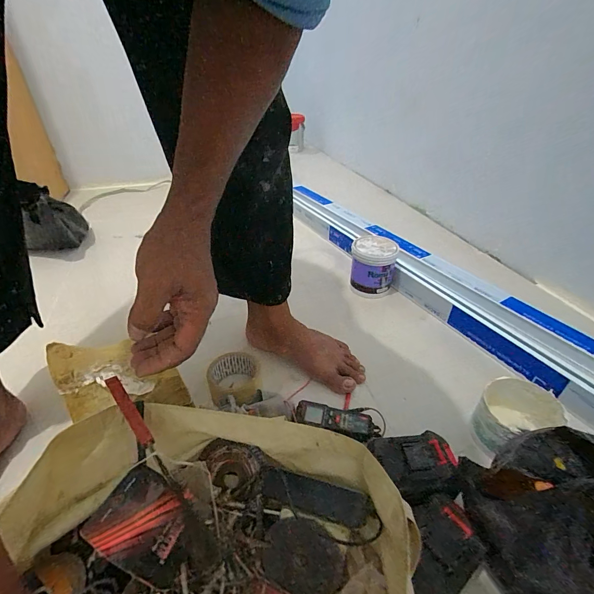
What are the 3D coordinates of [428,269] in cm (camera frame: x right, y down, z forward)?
(35.3, -7.4, 88.7)

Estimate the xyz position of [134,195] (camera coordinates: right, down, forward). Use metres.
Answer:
(-0.729, -0.455, 1.524)

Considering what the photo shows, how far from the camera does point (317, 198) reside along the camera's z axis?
1.367m

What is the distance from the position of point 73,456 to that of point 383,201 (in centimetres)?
154.6

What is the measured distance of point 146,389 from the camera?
460mm

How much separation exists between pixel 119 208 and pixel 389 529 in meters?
1.616

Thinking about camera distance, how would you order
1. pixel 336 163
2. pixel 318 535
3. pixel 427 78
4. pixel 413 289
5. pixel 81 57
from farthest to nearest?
pixel 336 163, pixel 81 57, pixel 427 78, pixel 413 289, pixel 318 535

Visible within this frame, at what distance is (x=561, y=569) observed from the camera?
0.279 metres

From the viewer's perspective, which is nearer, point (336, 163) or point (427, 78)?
point (427, 78)

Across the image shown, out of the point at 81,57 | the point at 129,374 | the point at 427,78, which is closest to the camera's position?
the point at 129,374

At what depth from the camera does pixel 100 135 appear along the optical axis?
1.450 m

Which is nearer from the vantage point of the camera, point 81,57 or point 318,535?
point 318,535

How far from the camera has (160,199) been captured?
5.034 ft

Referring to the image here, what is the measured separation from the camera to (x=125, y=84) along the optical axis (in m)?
1.402

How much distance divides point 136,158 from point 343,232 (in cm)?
104.4

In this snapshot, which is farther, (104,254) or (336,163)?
(336,163)

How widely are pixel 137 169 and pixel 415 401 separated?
1491 millimetres

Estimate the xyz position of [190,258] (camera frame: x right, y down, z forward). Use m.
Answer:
(-0.095, -0.034, 0.302)

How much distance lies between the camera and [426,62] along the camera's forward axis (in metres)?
1.093

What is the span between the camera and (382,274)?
798 mm

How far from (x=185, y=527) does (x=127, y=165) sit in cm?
154.5

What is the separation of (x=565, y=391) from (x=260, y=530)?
0.543m

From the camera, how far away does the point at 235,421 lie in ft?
1.329
